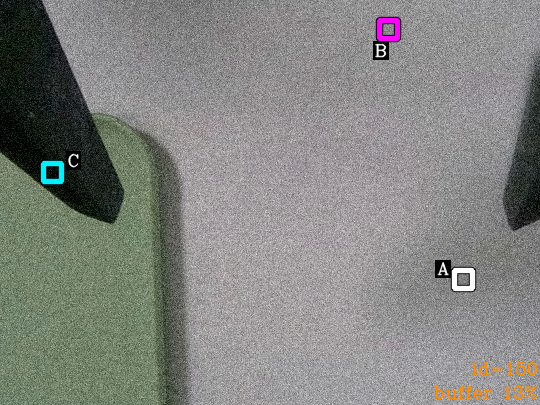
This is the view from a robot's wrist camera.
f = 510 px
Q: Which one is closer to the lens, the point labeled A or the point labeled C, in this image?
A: the point labeled C
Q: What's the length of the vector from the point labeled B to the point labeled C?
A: 185 mm
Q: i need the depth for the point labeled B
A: 243 mm
